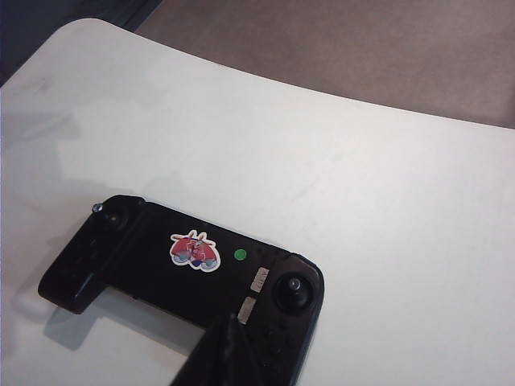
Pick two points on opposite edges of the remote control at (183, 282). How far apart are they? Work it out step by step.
Physical size ≈ 20.9 cm
Endpoints: (71, 241), (312, 330)
Size in the image = √((312 - 71)² + (330 - 241)²) = 257 px
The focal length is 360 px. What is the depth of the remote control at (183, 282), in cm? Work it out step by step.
Distance = focal length × physical size / size in the image = 360 × 20.9 / 257 = 29.3 cm
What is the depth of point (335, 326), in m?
0.29
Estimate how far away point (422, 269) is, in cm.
29.8
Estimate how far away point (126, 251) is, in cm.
31.0
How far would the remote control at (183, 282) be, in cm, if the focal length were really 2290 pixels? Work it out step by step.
Distance = focal length × physical size / size in the image = 2290 × 20.9 / 257 = 186.2 cm
